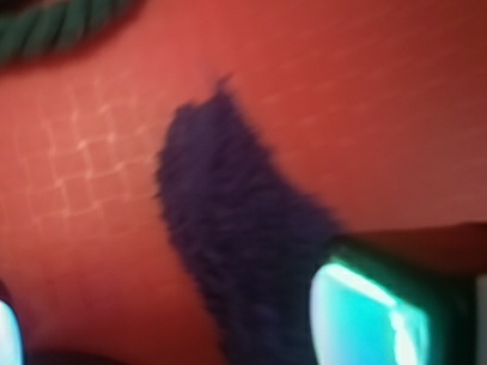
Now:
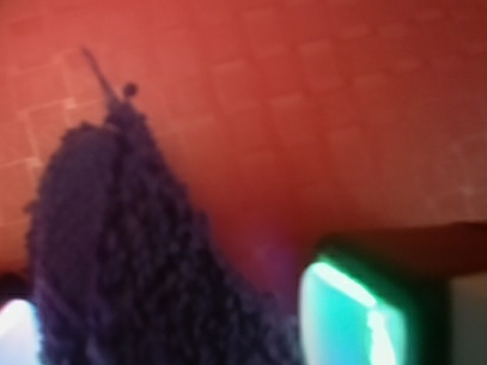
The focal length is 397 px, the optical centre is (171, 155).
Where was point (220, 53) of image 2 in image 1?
[288, 54]
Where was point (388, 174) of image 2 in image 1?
[397, 130]
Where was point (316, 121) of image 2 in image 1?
[350, 97]
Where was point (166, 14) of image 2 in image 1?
[254, 31]
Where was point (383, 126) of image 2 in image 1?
[393, 99]
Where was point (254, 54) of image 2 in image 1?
[309, 55]
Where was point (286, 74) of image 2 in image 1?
[330, 68]
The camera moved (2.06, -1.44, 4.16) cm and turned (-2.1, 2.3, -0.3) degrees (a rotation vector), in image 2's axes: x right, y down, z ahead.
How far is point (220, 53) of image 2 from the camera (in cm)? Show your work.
Match in image 1: (288, 54)
Lens distortion: small
With the camera's turn undone = (288, 54) rotated by (2.1, -2.3, 0.3) degrees = (273, 40)
Disparity in x = 273 - 220 = 53 px
Pixels from centre = 273 - 171 = 102 px
Depth = (focal length * move right - pixels from centre * move ahead) / disparity = (397 * 2.06 - 102 * 4.16) / 53 = (817.82 - 424.32) / 53 = 393.5 / 53 = 7.4 cm
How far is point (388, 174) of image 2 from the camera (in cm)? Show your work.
Match in image 1: (397, 130)
Lens distortion: too large to triangulate
Depth by eye ~ 7.1 cm
